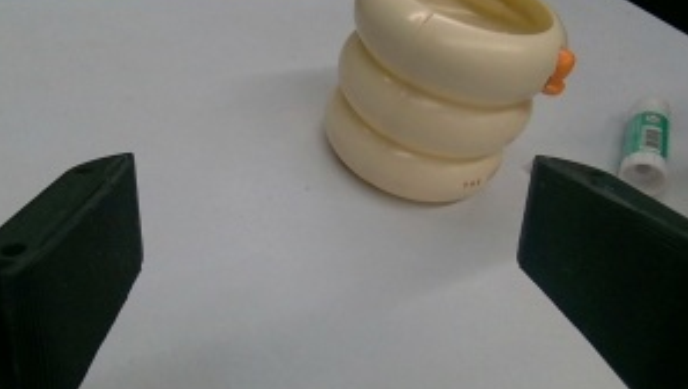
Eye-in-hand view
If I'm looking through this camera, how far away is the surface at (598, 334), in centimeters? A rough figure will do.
9 cm
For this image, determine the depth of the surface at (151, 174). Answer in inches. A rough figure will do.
10 in
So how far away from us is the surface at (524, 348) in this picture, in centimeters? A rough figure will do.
23 cm
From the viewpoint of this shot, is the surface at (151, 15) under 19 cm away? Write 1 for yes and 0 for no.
0
